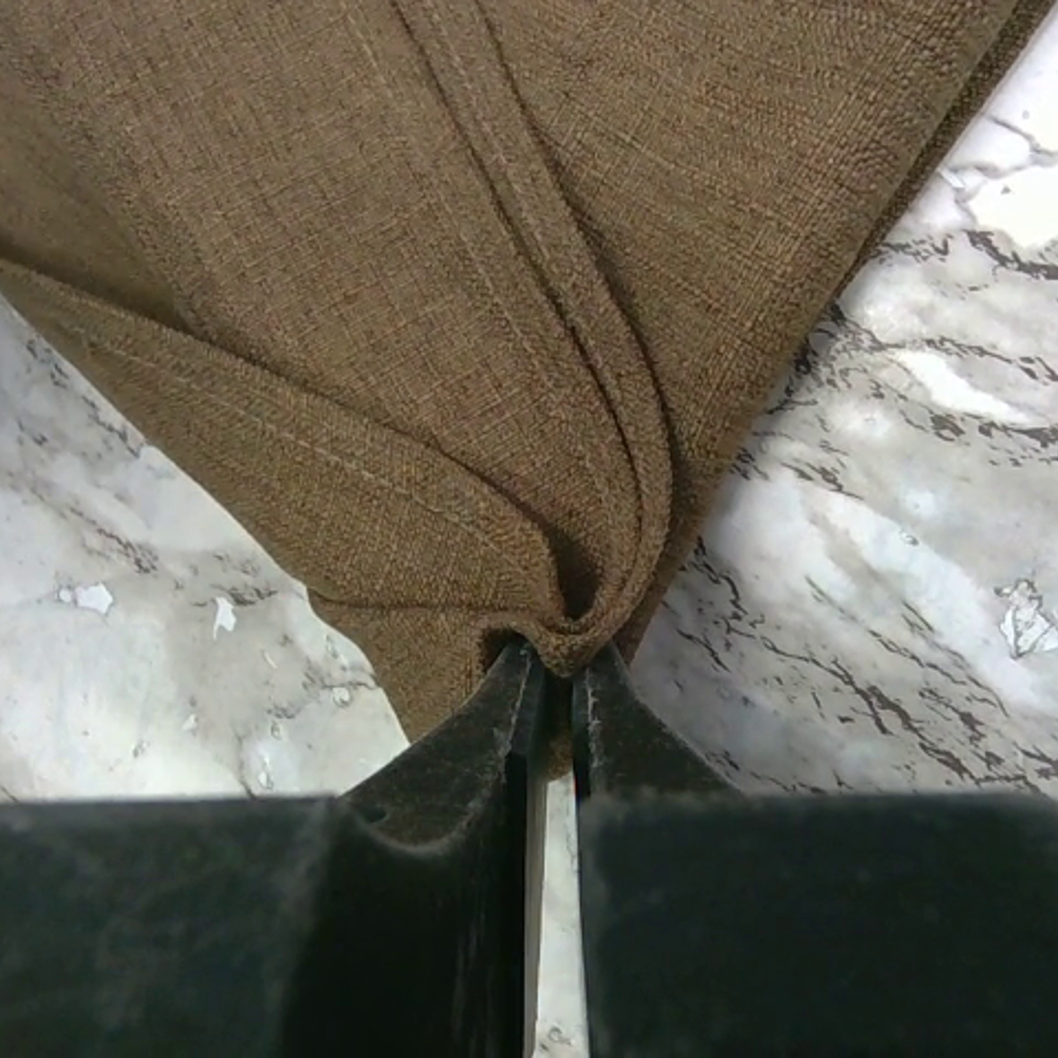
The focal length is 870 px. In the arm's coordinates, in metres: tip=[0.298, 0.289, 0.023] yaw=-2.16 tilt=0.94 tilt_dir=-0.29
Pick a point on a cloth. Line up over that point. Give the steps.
Cloth: at (455, 281)
Going straight down, the gripper lands at: (572, 648)
Error right in the image ≈ -0.020 m
Error up in the image ≈ 0.066 m
Image right, in the arm's axes = (cos(yaw), sin(yaw)) = (cos(-2.16), sin(-2.16)) = (-0.556, -0.831)
Image up, in the arm's axes = (-sin(yaw), cos(yaw)) = (0.831, -0.556)
Move = error right × image right + error up × image up = -0.020 × (-0.556, -0.831) + 0.066 × (0.831, -0.556) = (0.066, -0.020) m
New position = tip + move = (0.298, 0.289) + (0.066, -0.020) = (0.364, 0.269) m
Distance to move = √(0.066² + (-0.020)²) = 0.069 m
Lined up to begin with (within 0.02 m)? 0.069 ≥ 0.02, so no
